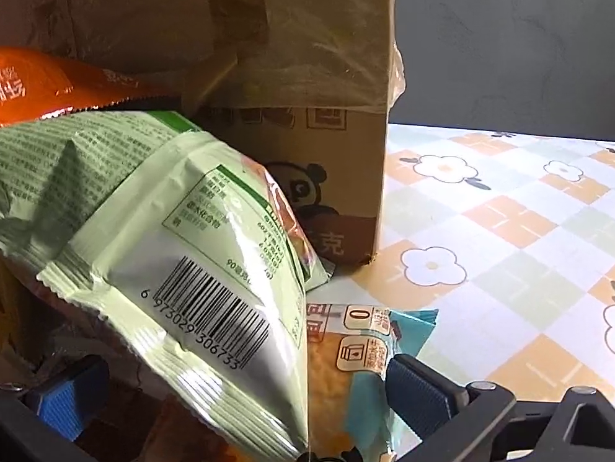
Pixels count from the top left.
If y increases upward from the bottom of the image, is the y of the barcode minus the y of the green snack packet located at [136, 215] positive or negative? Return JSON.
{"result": "negative"}
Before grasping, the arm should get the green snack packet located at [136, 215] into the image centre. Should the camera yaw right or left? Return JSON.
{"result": "left"}
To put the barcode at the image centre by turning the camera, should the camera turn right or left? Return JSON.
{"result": "left"}
